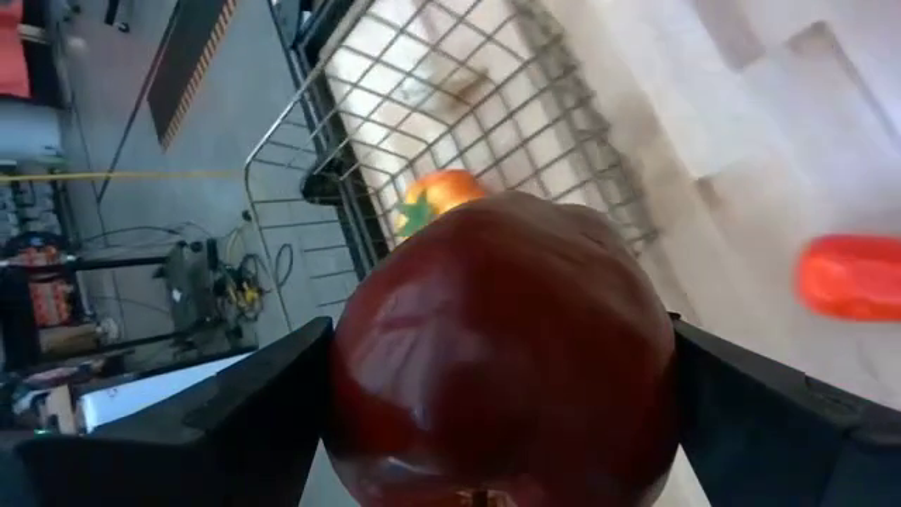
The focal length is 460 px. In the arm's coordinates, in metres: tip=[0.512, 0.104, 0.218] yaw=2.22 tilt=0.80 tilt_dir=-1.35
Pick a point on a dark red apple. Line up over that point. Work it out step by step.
Dark red apple: pixel (501, 338)
Where the gripper would land: (496, 337)
Offset right in the picture ≈ 0.022 m
Offset up in the picture ≈ 0.007 m
Picture right, in the arm's axes = (cos(yaw), sin(yaw)) = (cos(2.22), sin(2.22)) = (-0.605, 0.797)
Picture up, in the arm's axes = (-sin(yaw), cos(yaw)) = (-0.797, -0.605)
Move = offset right × picture right + offset up × picture up = 0.022 × (-0.605, 0.797) + 0.007 × (-0.797, -0.605) = (-0.019, 0.013) m
Goal = tip + move = (0.512, 0.104) + (-0.019, 0.013) = (0.493, 0.117) m
Distance to move = √((-0.019)² + 0.013²) = 0.023 m
Lined up already (within 0.02 m)? 0.023 ≥ 0.02, so no
